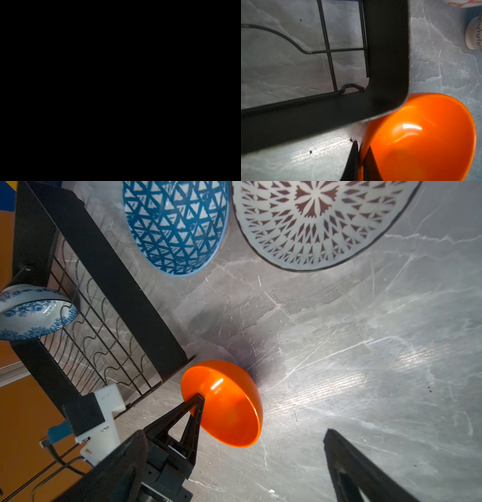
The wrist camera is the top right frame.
### i need the depth for pixel (435, 39)
I need it in cm. Leave out the unit.
15.0

### i need the depth for the plain orange bowl at pixel (423, 133)
I need it in cm. Leave out the unit.
12.8

### i need the depth for pixel (357, 173)
I need it in cm. Leave out the unit.
6.1

